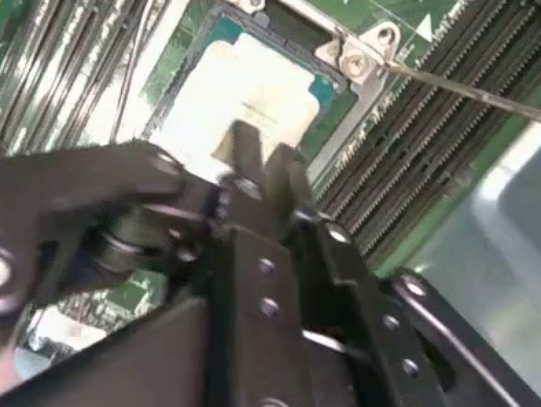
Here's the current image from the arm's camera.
**How far is the spot at pixel x=511, y=290 away from the spot at pixel x=382, y=227? Use centimeters. Tell me briefly.**
It's about 5.4 centimeters.

**Check if the spot at pixel x=45, y=246 is closer to camera than the spot at pixel x=511, y=290. (Y/N)**
Y

**What depth does the camera see the spot at pixel x=382, y=227 at? Use centimeters. Tell me briefly.**
The camera is 21.7 centimeters from the spot at pixel x=382, y=227.

